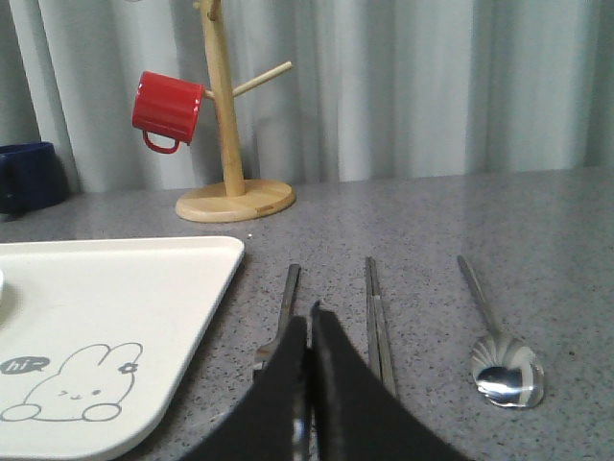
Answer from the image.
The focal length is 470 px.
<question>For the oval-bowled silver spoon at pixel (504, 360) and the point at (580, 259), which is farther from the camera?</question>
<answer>point at (580, 259)</answer>
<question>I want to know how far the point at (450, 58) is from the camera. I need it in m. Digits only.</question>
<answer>0.604</answer>
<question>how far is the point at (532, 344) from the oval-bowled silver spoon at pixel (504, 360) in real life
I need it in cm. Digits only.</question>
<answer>4.2</answer>
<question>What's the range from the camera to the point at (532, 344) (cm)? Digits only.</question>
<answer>29.2</answer>
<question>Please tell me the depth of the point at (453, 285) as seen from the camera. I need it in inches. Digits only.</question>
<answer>14.4</answer>
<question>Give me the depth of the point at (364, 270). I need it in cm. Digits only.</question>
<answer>40.0</answer>
